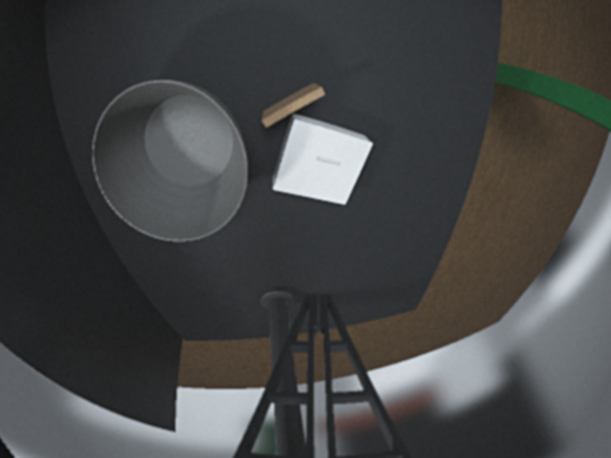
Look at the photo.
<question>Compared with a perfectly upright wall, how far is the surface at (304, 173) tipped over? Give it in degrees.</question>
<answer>90 degrees</answer>
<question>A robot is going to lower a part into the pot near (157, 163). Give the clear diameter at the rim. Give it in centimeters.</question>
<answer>22.1 centimetres</answer>
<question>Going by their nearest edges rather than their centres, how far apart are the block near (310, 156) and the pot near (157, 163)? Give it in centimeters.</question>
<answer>5.7 centimetres</answer>
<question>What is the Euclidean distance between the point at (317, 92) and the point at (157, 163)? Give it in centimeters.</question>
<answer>29.0 centimetres</answer>
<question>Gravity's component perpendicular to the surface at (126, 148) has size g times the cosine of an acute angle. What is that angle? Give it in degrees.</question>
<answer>70 degrees</answer>
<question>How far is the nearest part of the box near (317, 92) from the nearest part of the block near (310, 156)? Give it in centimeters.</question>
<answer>1.6 centimetres</answer>
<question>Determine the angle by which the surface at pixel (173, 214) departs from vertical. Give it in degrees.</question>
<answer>16 degrees</answer>
